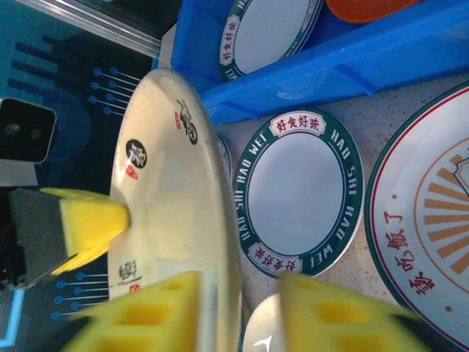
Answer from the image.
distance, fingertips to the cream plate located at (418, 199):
18.0 centimetres.
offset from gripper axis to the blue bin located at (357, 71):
8.7 centimetres right, 5.0 centimetres up.
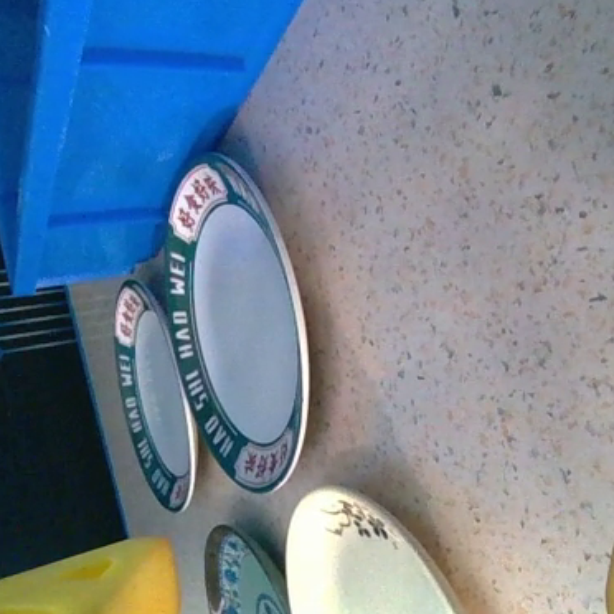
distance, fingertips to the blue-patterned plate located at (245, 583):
36.8 centimetres.
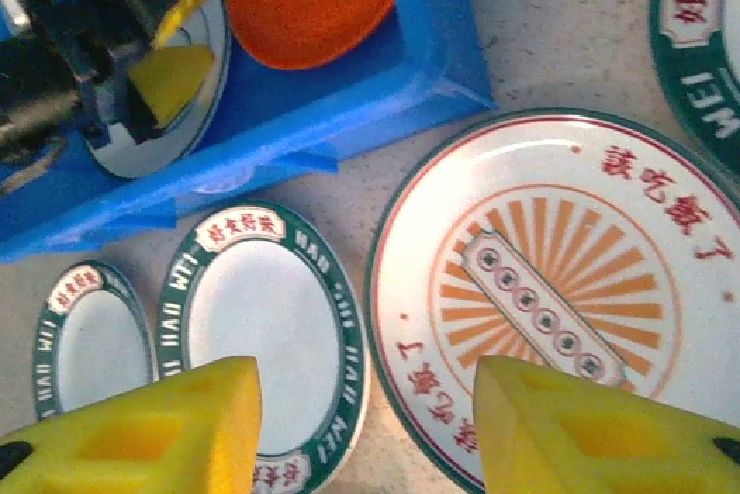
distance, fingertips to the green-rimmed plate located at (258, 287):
27.2 centimetres.
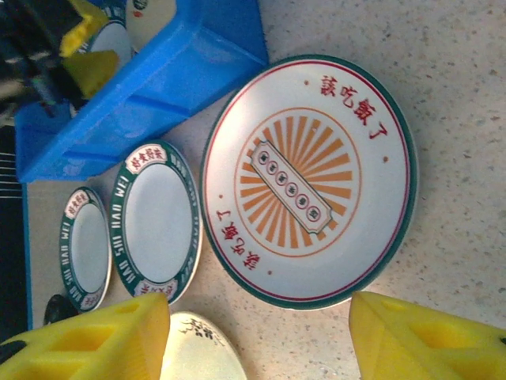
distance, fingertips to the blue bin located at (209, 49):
17.9 centimetres.
